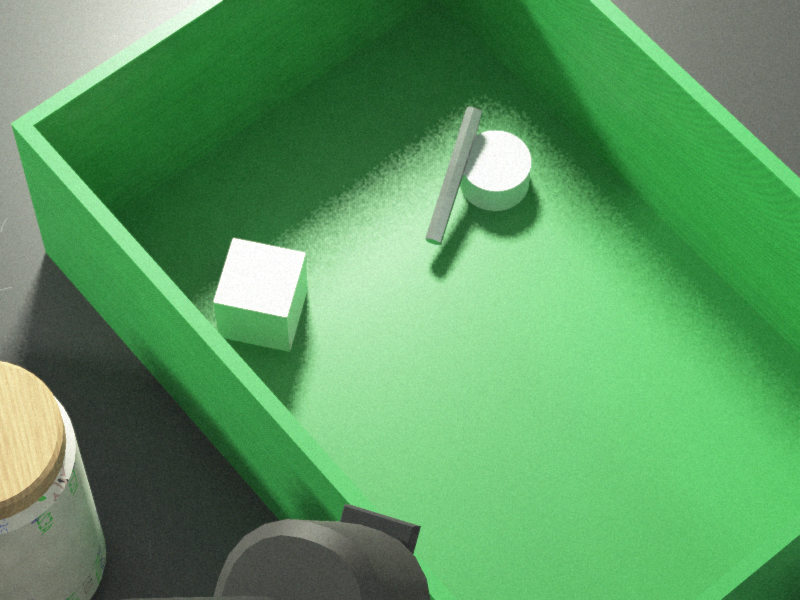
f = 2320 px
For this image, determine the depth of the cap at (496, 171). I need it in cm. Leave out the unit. 117.6
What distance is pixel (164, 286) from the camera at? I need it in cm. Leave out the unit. 103.4
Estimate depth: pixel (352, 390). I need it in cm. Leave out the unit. 114.0
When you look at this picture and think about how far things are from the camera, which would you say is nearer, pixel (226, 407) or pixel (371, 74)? pixel (226, 407)
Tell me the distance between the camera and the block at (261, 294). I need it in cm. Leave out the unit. 112.4
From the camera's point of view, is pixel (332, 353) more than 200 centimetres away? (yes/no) No
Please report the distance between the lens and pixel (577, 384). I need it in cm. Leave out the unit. 114.1
